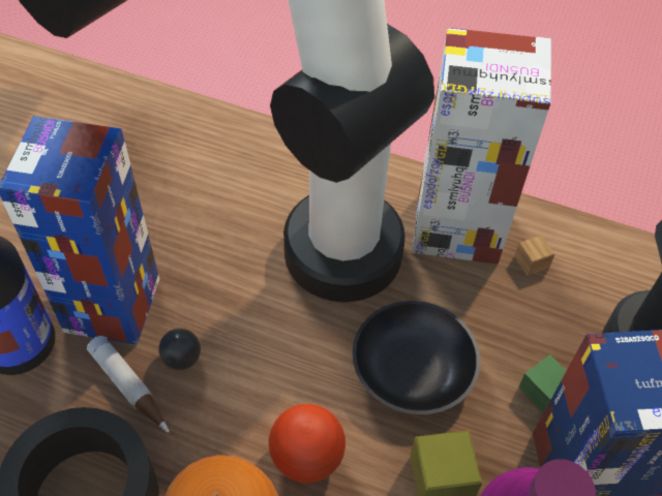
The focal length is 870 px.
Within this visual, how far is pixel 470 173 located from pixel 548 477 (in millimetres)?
291

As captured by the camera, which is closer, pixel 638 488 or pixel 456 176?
pixel 638 488

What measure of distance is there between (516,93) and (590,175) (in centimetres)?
124.9

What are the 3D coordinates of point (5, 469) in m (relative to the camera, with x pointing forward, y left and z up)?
(0.600, 0.228, -0.156)

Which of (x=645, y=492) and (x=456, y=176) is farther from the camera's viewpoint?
(x=456, y=176)

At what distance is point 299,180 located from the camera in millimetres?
818

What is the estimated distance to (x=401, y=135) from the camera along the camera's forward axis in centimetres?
184.2

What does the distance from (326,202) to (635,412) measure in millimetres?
270

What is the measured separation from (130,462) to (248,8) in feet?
5.338

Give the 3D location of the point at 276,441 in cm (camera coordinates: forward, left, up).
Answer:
(62.1, 3.9, -13.9)

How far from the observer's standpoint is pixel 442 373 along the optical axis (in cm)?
70.2

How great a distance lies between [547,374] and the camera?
26.81 inches

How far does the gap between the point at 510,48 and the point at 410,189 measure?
0.685 ft

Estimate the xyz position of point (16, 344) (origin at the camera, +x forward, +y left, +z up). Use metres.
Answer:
(0.661, 0.243, -0.075)

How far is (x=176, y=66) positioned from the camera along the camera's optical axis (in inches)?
76.65

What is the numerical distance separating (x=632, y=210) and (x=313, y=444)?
4.269ft

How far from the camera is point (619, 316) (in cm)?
70.0

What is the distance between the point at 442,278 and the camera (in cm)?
75.8

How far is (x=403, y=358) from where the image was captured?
0.709 meters

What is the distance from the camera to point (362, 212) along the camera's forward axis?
2.209ft
